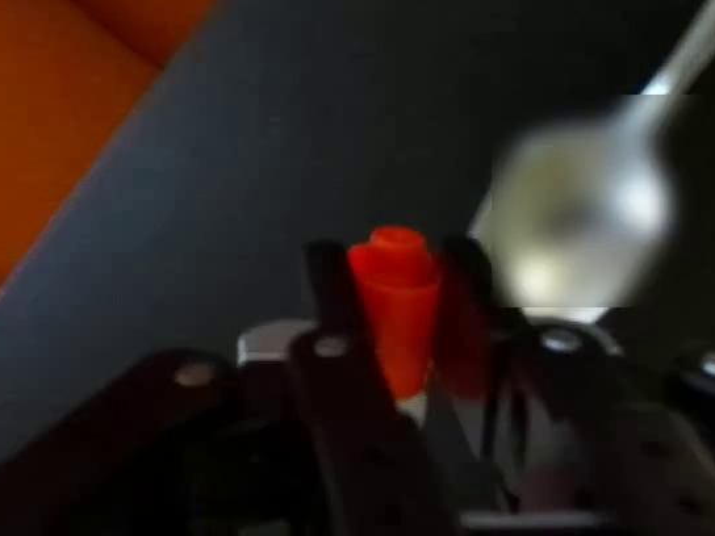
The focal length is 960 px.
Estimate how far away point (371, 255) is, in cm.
16.1
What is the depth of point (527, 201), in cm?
24.9
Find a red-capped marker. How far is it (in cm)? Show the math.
Pixel: (394, 266)
Edges: (382, 226), (426, 371)
Span in pixels = sqrt((426 - 382)^2 + (371 - 226)^2) = 152 px
True span: about 2.5 cm
Depth = focal length * true span / span in pixels = 960 * 2.5 / 152 = 15.8 cm
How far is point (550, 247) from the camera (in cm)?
25.1
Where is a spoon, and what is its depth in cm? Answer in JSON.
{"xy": [569, 229], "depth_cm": 24.9}
